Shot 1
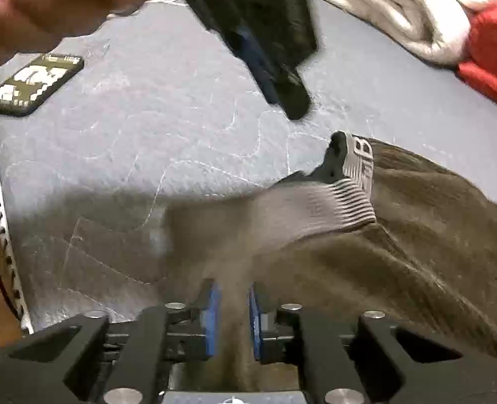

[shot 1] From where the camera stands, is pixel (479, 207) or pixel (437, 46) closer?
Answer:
The closer one is pixel (479, 207).
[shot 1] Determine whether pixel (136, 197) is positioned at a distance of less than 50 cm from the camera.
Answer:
Yes.
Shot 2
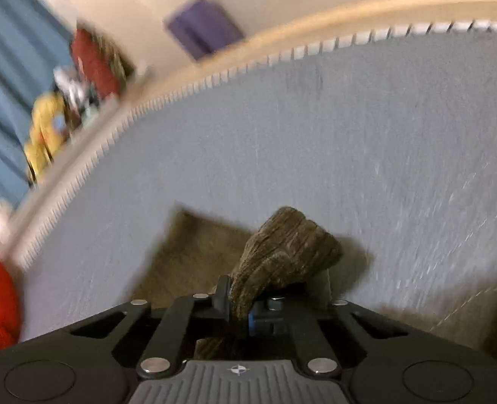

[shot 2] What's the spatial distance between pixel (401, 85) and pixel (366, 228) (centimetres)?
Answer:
Roughly 17.8 cm.
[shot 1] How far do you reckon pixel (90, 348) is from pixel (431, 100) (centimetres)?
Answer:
The distance is about 76.9 cm.
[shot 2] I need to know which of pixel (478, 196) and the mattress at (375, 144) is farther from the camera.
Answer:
the mattress at (375, 144)
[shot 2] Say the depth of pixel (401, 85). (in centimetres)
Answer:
About 25.5 cm.
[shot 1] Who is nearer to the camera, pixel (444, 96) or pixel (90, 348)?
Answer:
Pixel (90, 348) is closest.
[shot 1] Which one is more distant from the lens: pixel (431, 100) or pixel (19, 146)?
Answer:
Pixel (431, 100) is further away.
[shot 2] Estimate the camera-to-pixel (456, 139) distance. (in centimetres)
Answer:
Approximately 17.7 cm.
